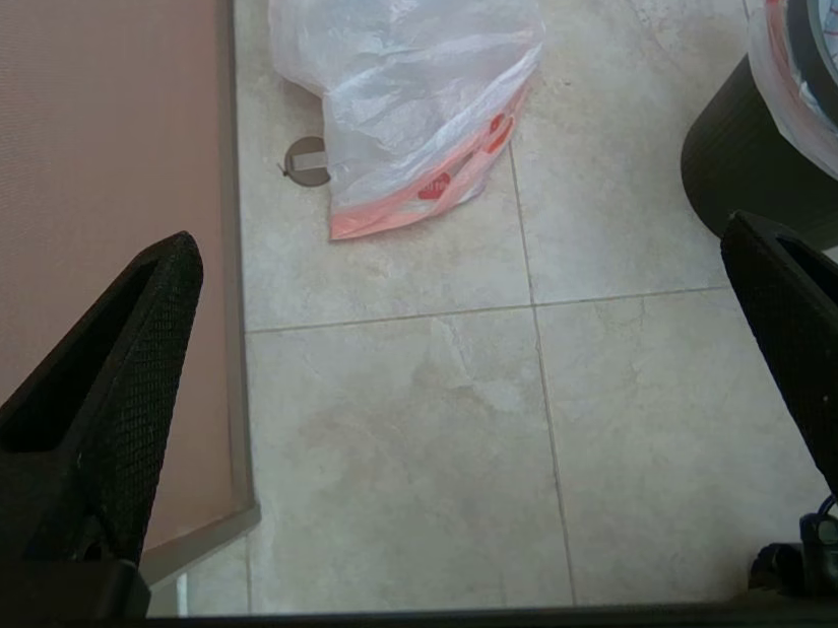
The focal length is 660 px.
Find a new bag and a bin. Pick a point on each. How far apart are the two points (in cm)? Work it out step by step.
New bag: at (408, 49), depth ≈ 63.2 cm
Bin: at (737, 166), depth ≈ 60.6 cm
Gap in the image plane ≈ 32.5 cm
Depth gap = 63.2 - 60.6 = 2.6 cm
Total distance = sqrt(gap in the image plane^2 + depth gap^2) = sqrt(32.5^2 + 2.6^2) = 32.6 cm
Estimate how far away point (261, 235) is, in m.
0.689
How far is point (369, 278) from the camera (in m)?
0.686
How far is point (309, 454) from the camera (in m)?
0.635
